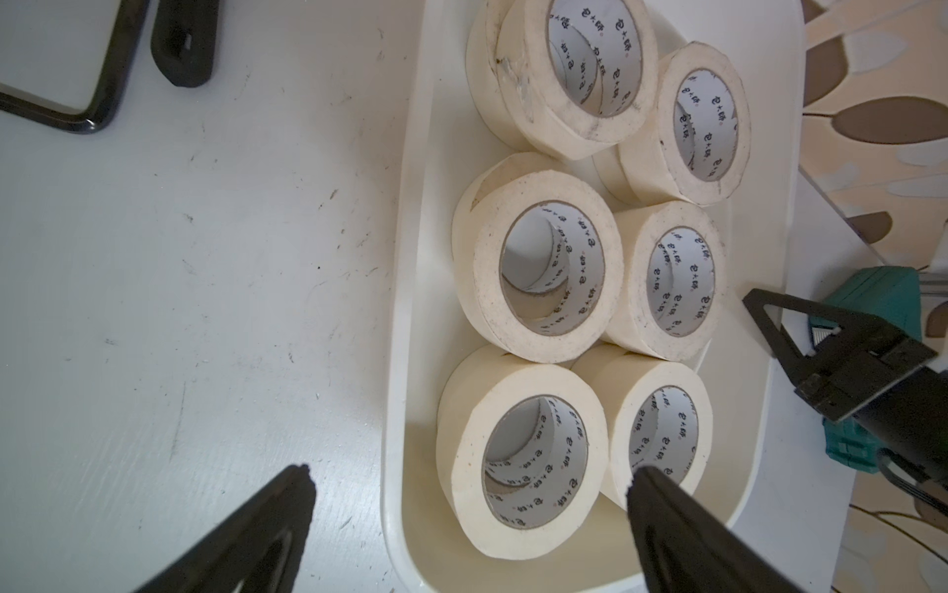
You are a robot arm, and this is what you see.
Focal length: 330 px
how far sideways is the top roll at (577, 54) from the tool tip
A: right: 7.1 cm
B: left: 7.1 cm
A
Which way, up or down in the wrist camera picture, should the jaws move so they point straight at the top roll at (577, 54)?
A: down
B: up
B
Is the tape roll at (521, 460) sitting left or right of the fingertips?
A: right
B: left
A
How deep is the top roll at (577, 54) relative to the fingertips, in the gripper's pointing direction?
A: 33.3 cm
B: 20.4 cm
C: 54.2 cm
B
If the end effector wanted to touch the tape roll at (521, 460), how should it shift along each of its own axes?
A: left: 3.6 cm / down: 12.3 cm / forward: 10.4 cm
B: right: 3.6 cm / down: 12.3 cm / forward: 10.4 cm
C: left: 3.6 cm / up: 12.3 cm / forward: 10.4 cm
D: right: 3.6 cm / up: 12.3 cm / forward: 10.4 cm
B
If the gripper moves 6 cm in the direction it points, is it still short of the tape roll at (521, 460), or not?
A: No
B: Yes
B
